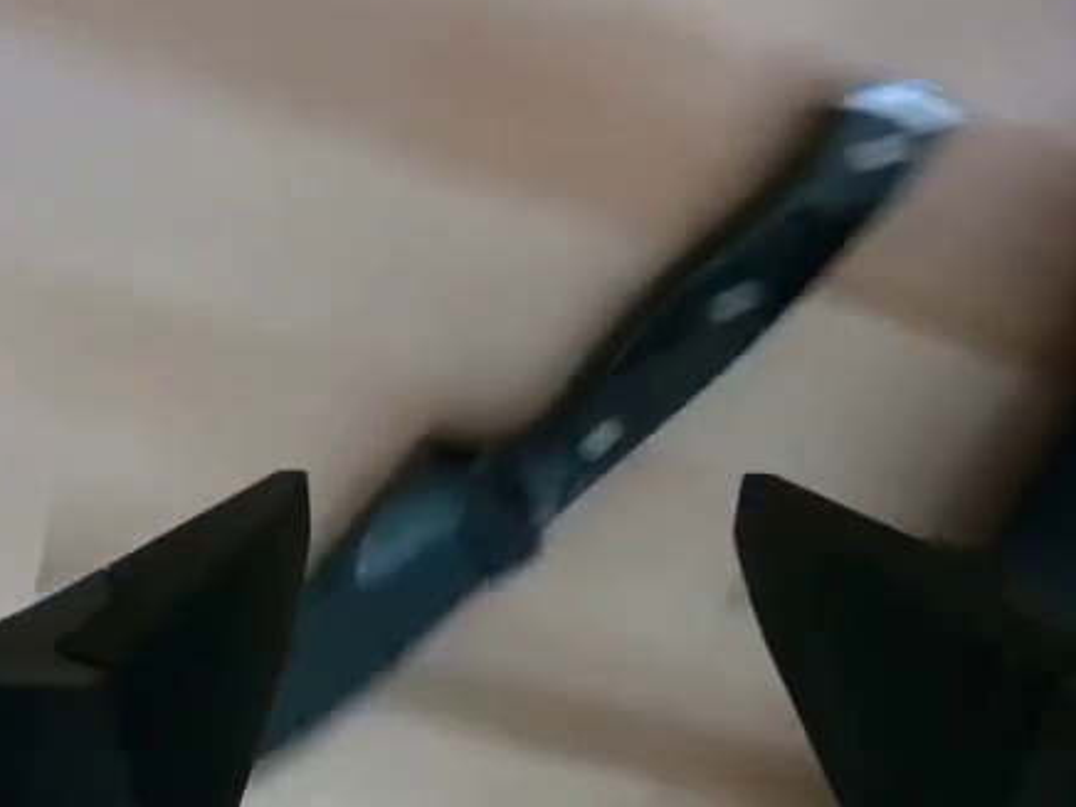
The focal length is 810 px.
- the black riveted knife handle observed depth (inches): 5.9
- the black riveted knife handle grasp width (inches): 0.8
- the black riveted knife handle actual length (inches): 4.3
